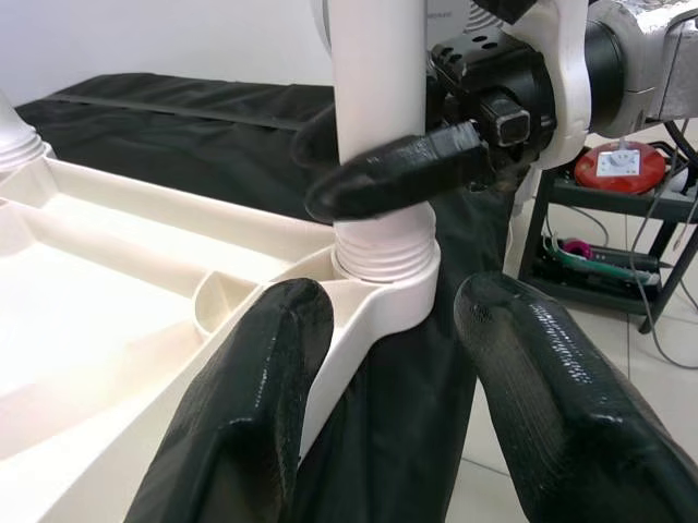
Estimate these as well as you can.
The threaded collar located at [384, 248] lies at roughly 0.218 metres from the camera.
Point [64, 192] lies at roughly 0.333 metres from the camera.
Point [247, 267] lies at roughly 0.265 metres from the camera.
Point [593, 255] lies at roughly 1.088 metres from the camera.
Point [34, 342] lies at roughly 0.241 metres from the camera.
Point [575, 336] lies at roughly 0.068 metres from the camera.
